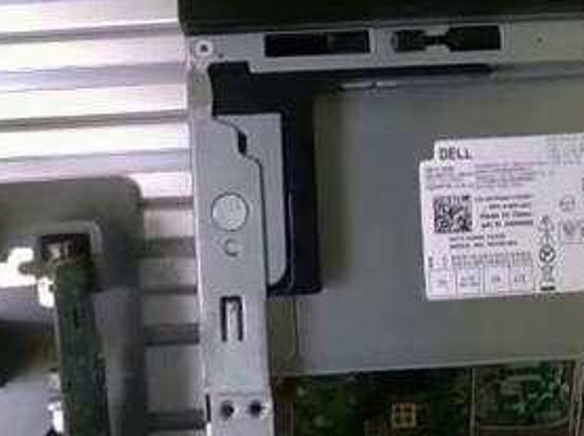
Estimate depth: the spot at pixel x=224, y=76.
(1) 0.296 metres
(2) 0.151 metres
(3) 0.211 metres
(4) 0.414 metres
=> 3
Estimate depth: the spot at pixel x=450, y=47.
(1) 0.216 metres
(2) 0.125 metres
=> 1
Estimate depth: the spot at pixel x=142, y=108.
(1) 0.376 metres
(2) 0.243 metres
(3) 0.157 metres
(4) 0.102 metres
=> 1
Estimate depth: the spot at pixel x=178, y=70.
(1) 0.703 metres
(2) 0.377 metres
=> 2
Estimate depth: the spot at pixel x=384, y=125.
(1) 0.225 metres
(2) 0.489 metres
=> 1
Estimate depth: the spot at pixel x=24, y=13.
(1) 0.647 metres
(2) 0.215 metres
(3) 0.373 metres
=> 3
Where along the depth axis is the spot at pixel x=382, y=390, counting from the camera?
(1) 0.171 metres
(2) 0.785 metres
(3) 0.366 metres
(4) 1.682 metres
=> 3
